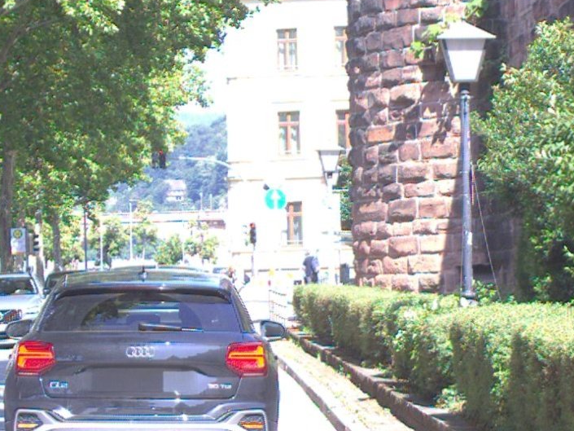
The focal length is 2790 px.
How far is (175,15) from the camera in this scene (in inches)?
2701

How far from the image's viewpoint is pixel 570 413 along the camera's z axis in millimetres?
16105

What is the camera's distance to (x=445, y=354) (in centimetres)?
2421

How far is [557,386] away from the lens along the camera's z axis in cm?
1671

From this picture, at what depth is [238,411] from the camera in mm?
17135

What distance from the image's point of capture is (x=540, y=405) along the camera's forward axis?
1738cm

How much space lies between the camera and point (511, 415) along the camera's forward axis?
19.1 m

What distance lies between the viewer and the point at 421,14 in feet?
210

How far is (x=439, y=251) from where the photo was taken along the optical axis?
63670 mm
